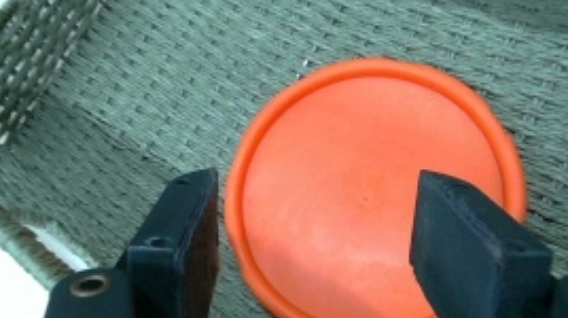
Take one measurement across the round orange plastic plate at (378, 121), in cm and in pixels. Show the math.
Physical span ≈ 14.9 cm
Edge pixels: (279, 317), (454, 80)
Span in pixels = √((454 − 279)² + (317 − 80)²) = 295 px
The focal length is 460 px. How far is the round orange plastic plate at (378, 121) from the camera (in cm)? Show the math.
Depth = focal length × physical span ÷ span in pixels = 460 × 14.9 ÷ 295 = 23.2 cm
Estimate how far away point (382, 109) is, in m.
0.25
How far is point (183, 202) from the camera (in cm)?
8.7
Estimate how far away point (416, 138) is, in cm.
23.7
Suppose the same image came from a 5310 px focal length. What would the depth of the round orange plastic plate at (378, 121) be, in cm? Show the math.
Depth = focal length × physical span ÷ span in pixels = 5310 × 14.9 ÷ 295 = 268.2 cm
